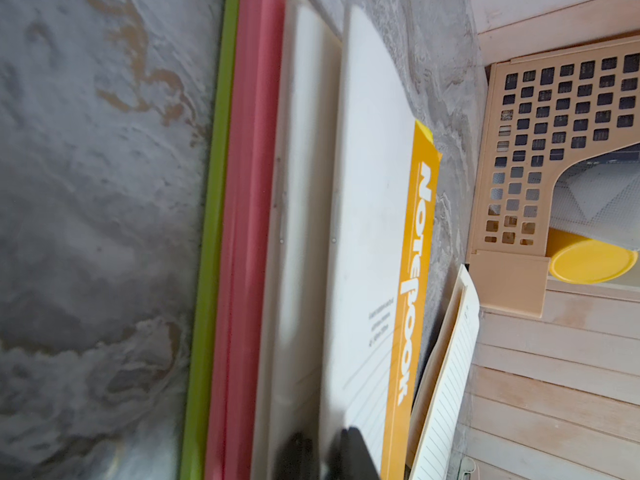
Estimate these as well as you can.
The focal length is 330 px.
### What's the range from the camera to the surface at (423, 151) (m)? Digits only.
0.164

### What's the range from the camera to the surface at (470, 124) (m)? Digits only.
0.384

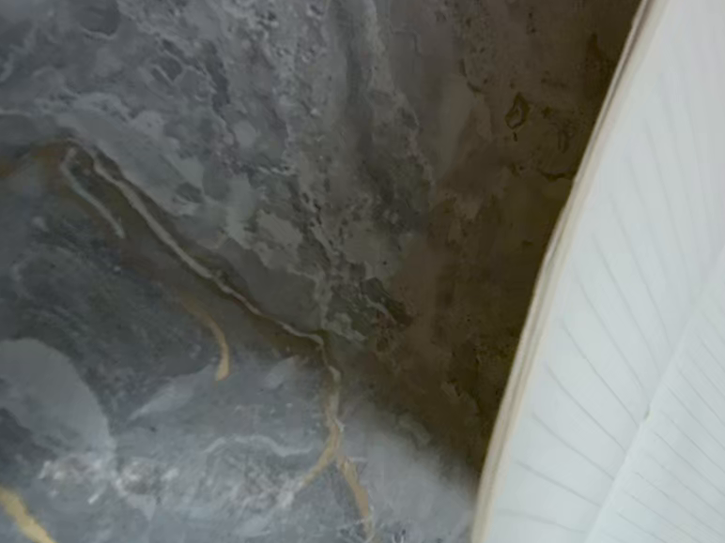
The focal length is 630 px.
### What's the range from the camera to the surface at (269, 61) (m)? Digits only.
0.123

### What's the range from the camera to the surface at (462, 245) (m)? Digits only.
0.159

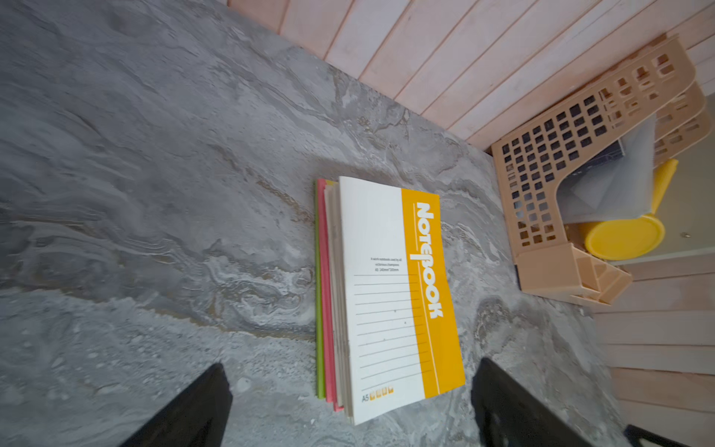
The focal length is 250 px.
### What's the range from the camera to the surface at (400, 239) (m)? Digits only.
0.275

### What's the range from the camera to the surface at (602, 430) (m)? Digits only.
0.501

